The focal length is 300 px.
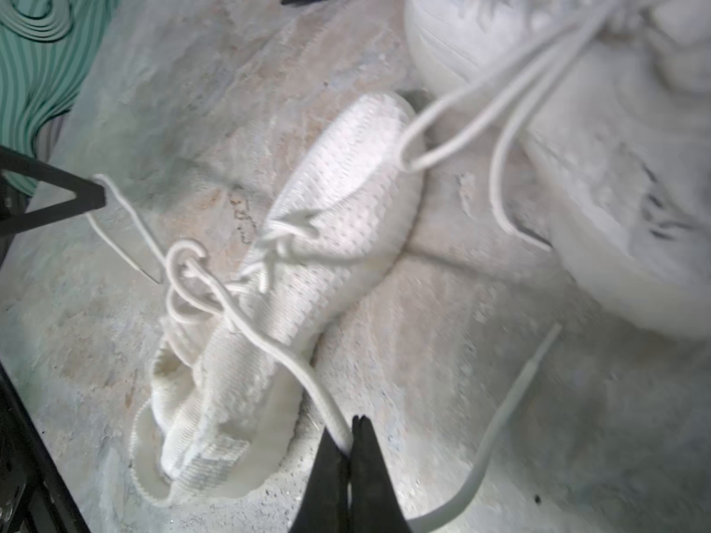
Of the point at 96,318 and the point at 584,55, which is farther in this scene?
the point at 96,318

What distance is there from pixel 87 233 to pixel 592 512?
503mm

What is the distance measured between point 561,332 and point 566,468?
0.053 meters

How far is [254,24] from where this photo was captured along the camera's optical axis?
0.977 feet

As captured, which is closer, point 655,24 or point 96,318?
point 655,24

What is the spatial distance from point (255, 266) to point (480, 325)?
11.7 cm

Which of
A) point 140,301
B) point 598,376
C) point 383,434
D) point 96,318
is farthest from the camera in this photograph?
point 96,318

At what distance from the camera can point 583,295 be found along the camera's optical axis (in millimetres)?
139

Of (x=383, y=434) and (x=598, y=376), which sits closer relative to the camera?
(x=598, y=376)

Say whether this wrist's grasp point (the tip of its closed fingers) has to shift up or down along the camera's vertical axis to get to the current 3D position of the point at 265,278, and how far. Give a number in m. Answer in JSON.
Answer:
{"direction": "up", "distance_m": 0.044}

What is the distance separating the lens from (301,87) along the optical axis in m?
0.245

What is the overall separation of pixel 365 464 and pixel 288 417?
10.9cm

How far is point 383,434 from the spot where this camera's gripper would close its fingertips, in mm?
76

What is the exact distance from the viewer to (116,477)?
23.9 cm

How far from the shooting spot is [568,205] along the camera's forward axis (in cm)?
10.7

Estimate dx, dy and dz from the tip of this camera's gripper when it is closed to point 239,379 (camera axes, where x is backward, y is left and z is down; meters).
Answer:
(-0.043, 0.051, 0.000)

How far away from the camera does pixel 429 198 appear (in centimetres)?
17.5

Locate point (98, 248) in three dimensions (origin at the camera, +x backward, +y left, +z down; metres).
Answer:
(-0.335, 0.299, -0.019)

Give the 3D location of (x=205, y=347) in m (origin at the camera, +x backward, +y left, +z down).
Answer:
(-0.142, 0.073, 0.037)

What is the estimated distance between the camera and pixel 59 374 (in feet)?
1.018

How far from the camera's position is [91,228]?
1.164 ft

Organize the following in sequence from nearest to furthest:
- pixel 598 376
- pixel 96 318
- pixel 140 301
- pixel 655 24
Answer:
pixel 655 24
pixel 598 376
pixel 140 301
pixel 96 318

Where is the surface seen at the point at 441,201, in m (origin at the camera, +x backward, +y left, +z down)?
(-0.171, -0.049, -0.034)

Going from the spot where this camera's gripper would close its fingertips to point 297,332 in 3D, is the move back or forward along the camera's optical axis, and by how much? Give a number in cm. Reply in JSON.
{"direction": "forward", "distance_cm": 5.4}

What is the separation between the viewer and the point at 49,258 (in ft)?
1.263

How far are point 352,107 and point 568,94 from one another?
0.112 m

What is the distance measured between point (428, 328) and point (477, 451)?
5.6 cm
